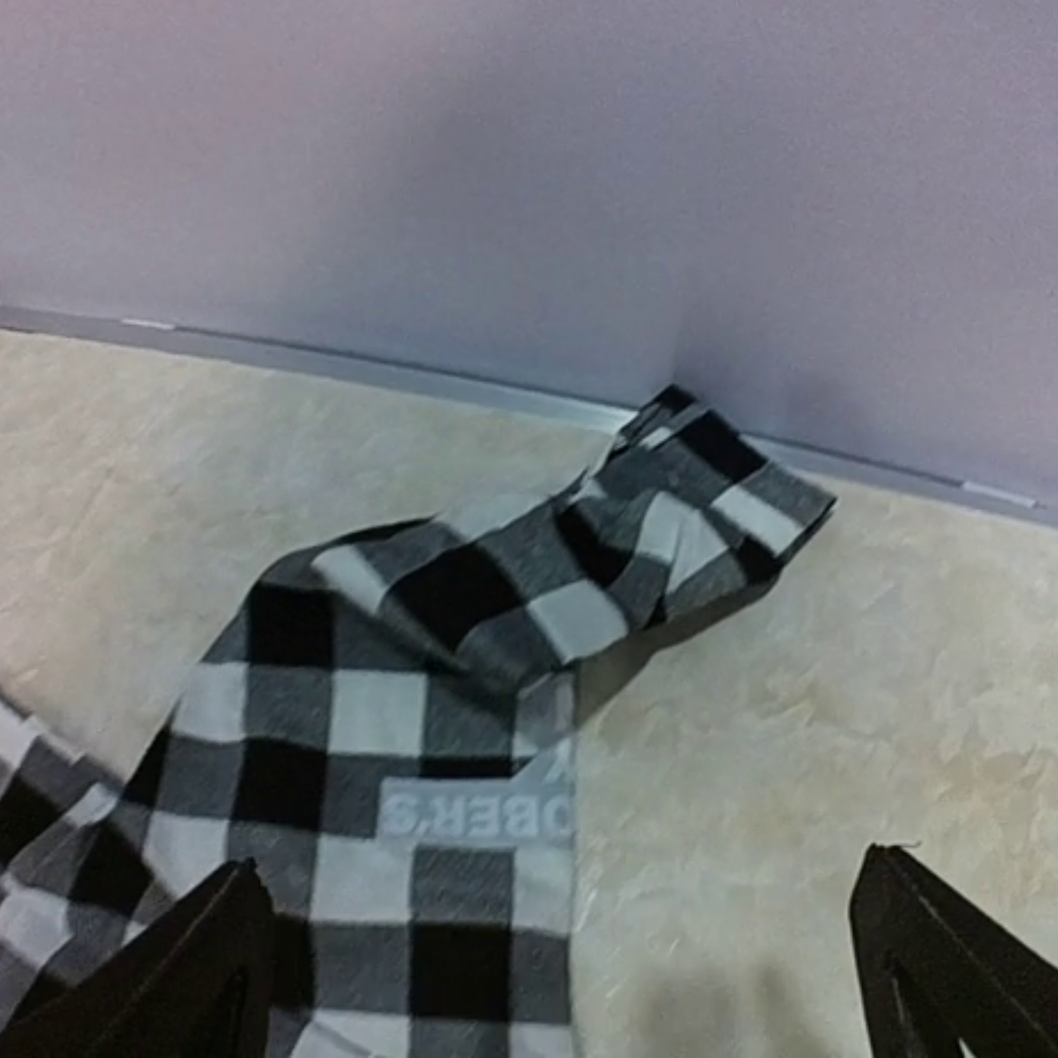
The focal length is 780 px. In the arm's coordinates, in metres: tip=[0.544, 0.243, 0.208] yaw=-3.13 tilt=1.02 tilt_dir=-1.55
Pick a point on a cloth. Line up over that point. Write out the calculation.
Cloth: pixel (364, 739)
Going straight down, the gripper lands at: (575, 946)
Gap right in the image ~ -0.083 m
Gap up in the image ~ 0.082 m
Image right, in the arm's axes = (cos(yaw), sin(yaw)) = (cos(-3.13), sin(-3.13)) = (-1.000, -0.012)
Image up, in the arm's axes = (-sin(yaw), cos(yaw)) = (0.012, -1.000)
Move = gap right * image right + gap up * image up = -0.083 * (-1.000, -0.012) + 0.082 * (0.012, -1.000) = (0.084, -0.081) m
Target = tip + move = (0.544, 0.243) + (0.084, -0.081) = (0.628, 0.162) m
Length of the move = sqrt(0.084**2 + (-0.081)**2) = 0.117 m
Already lined up (within 0.02 m)? 0.117 >= 0.02, so no
